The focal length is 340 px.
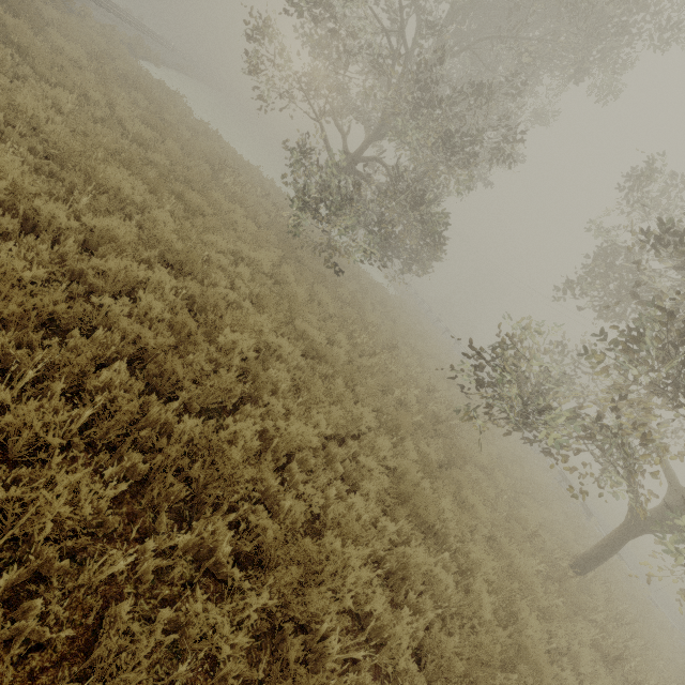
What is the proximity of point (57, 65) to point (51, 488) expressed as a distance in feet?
35.8

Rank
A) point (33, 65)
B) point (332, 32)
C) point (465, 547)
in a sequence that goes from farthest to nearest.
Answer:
point (332, 32) > point (33, 65) > point (465, 547)

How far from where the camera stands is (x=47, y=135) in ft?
19.5

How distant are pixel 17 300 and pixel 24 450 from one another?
49.5 inches

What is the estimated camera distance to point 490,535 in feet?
25.6

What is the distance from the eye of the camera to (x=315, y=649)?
124 inches

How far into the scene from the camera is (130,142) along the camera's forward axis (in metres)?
8.52

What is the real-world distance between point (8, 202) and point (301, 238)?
10571 millimetres

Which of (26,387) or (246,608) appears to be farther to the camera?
(26,387)

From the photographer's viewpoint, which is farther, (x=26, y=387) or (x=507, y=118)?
(x=507, y=118)

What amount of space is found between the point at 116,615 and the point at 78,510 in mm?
755

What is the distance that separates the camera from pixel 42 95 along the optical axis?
6.48 m

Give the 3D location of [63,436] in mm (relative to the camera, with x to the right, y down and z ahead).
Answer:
(-2407, 809, 2957)

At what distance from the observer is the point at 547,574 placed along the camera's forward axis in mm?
8812

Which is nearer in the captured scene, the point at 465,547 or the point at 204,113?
the point at 465,547

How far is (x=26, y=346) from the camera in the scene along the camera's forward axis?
3219mm

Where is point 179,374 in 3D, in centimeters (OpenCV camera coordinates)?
(-186, 36, 389)

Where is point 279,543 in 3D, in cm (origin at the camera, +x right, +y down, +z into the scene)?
(-62, 200, 341)

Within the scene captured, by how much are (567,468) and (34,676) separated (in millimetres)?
7952

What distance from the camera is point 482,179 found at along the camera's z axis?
16984mm

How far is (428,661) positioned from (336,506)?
1.92 meters

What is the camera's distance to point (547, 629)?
6414 millimetres

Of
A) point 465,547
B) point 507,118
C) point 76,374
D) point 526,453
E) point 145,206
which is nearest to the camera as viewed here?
point 76,374
